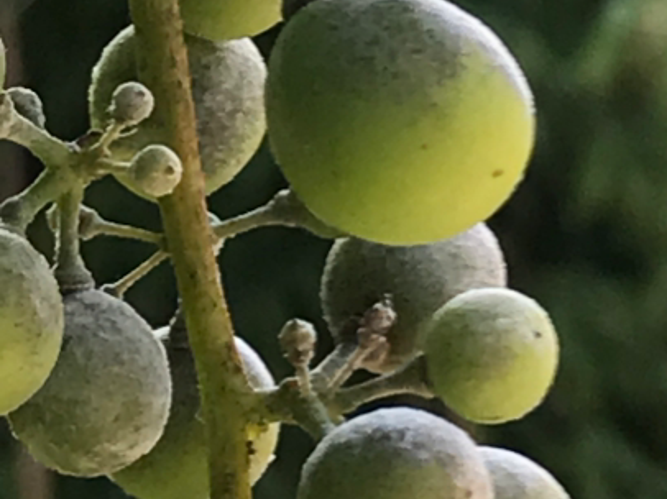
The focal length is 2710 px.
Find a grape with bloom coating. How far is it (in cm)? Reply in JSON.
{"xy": [398, 114], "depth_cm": 13.9}
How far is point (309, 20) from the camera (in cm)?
14.1
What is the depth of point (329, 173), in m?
0.14
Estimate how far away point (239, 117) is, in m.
0.16
